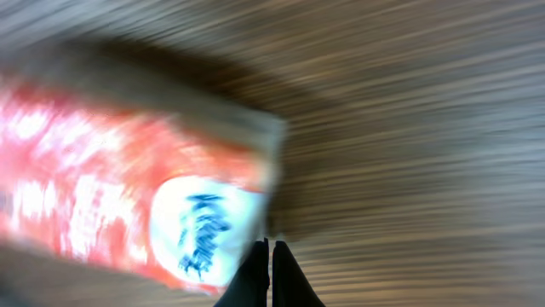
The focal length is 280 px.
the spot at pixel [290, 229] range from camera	9.6 centimeters
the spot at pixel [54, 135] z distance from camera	9.0 centimeters
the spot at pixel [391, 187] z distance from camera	8.1 centimeters
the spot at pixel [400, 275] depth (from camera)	10.1 centimeters
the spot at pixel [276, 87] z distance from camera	7.0 centimeters
